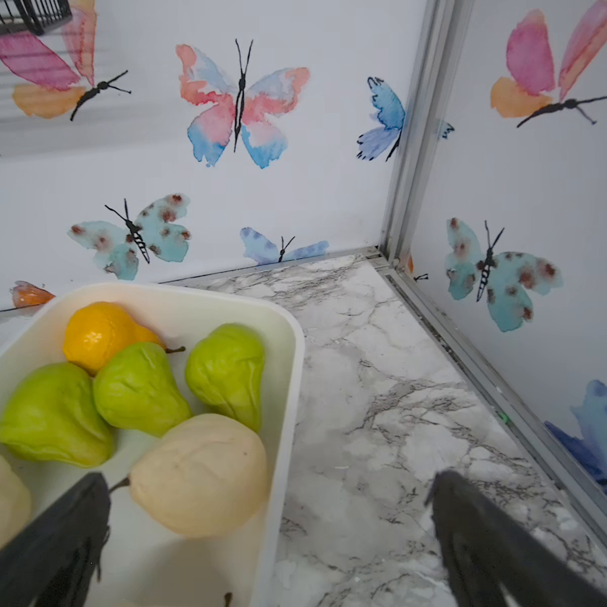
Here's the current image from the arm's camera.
In the camera image, which side of the green pear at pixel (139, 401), left or right, is the one nearer the gripper?
Right.
If the image were rotated by two quarter turns, would the cream plastic tray at pixel (169, 570) sit on the right or left?
Right.
To grab the green pear, should the gripper head left or right in the camera's view?
Left.
Where would you grab the cream plastic tray at pixel (169, 570), its left or right side, to pull it in toward the middle of the image?
Right.
